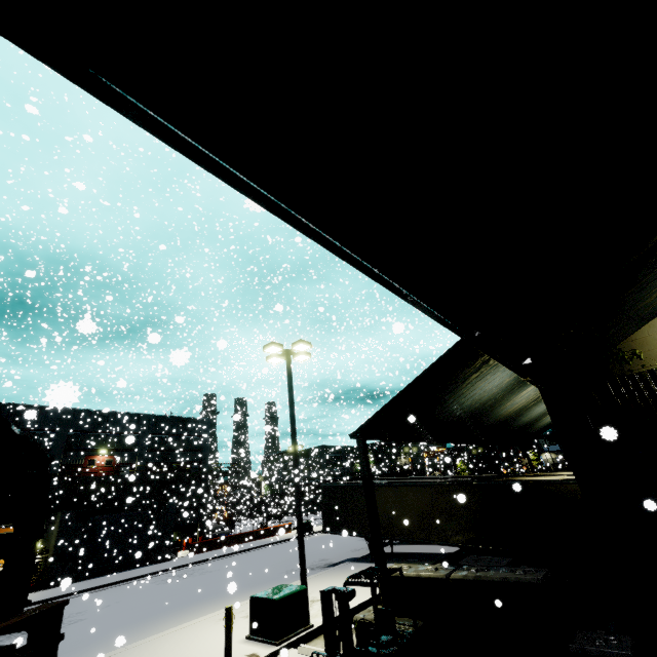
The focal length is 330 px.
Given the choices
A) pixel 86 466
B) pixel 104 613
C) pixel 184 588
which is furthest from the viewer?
pixel 86 466

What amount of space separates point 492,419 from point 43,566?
34.7m

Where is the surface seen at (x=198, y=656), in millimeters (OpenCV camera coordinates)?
(-3712, 9376, 9391)

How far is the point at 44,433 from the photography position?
1284 inches

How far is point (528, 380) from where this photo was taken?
6.69 m

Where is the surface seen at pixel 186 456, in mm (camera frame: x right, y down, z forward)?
(-18151, 16316, 41938)

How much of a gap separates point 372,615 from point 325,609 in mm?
3550

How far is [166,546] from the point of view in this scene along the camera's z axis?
2961 cm

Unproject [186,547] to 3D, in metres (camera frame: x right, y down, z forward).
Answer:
(-16.05, 24.75, 37.09)

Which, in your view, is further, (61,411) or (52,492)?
(61,411)

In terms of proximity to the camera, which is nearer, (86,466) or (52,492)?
(52,492)

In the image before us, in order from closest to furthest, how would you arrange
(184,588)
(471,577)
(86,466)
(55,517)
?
(471,577) → (184,588) → (55,517) → (86,466)

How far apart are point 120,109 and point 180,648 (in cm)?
1436

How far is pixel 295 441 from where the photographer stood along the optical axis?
13.4 meters

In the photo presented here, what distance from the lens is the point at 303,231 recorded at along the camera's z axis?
217 cm

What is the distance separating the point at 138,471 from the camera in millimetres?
37094

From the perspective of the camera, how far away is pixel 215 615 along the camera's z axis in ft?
41.9

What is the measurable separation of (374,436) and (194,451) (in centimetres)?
3851

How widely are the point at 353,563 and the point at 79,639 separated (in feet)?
41.6

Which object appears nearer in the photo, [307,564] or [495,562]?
[495,562]

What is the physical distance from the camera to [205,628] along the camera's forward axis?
1150cm

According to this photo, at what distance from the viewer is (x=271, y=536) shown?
37656mm

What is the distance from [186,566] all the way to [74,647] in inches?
629
